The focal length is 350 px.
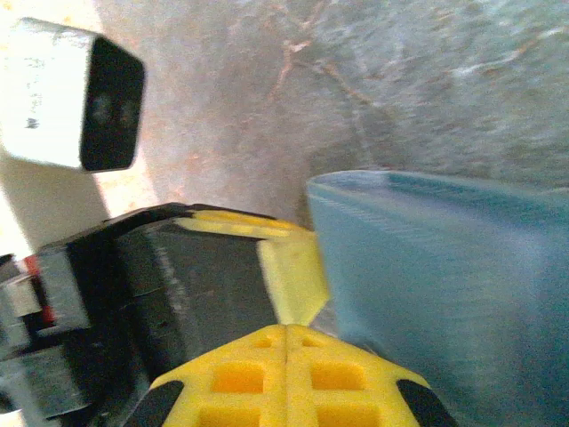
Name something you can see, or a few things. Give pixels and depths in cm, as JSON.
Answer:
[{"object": "teal wall", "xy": [444, 294], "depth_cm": 6.5}]

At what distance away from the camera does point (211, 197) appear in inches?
10.76

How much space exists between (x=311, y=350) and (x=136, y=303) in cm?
6.7

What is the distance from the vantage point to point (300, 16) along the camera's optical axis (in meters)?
0.109

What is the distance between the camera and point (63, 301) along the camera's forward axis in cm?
9.5

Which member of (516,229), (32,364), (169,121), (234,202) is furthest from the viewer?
(169,121)

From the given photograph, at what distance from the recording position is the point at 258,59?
0.457 feet

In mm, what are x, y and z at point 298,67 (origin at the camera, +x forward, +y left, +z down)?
(119, -4, -49)

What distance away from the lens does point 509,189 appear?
70mm

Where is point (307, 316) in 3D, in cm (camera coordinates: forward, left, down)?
(11.3, -0.6, 3.4)

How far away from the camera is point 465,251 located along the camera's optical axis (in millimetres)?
62

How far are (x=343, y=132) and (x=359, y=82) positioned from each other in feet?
0.058

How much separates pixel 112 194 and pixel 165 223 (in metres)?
0.517

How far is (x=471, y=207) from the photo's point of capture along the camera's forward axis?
0.069 metres

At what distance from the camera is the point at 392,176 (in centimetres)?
9.7

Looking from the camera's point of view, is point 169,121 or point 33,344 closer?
point 33,344

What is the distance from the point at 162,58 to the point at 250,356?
25.1cm

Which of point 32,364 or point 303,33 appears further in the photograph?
point 303,33
